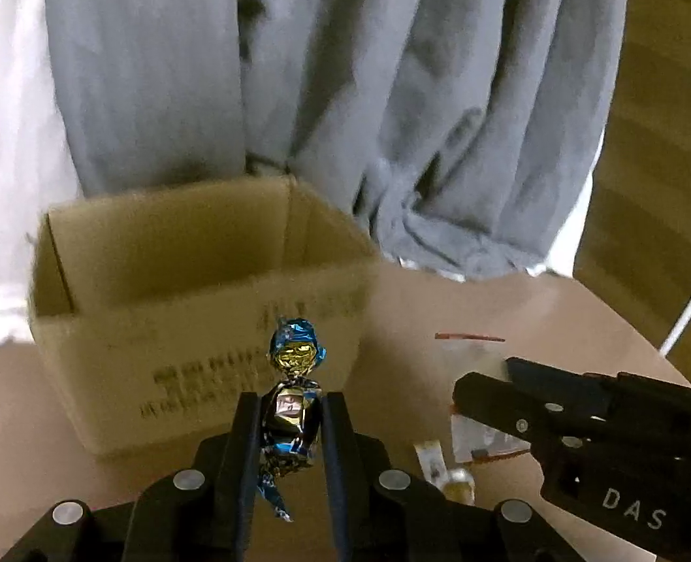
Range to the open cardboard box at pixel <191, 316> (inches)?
Around 8.6 in.
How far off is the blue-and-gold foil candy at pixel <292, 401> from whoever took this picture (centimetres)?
Roughly 11.2 cm.
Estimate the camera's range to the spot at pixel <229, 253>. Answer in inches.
That's 14.8 in.
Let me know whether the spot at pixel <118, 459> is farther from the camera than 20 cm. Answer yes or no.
yes
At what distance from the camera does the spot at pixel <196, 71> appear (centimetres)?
Approximately 27.5 cm.
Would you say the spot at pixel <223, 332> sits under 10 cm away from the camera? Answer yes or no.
no
